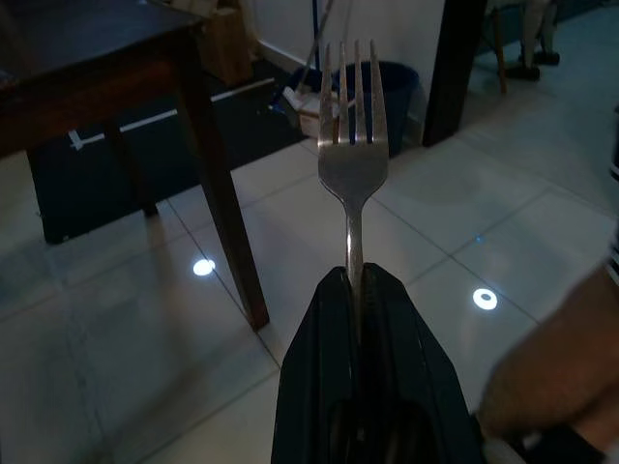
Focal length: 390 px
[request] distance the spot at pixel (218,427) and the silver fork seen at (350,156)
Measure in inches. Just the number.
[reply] 31.6
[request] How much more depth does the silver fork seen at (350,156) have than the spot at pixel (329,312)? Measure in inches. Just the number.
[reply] 1.8
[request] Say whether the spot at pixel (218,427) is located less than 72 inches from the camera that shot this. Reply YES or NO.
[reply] YES.
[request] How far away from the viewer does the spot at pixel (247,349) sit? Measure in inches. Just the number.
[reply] 34.6
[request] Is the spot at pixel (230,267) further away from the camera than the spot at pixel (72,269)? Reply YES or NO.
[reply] NO.
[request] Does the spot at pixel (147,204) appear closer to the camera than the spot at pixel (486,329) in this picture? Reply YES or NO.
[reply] NO.
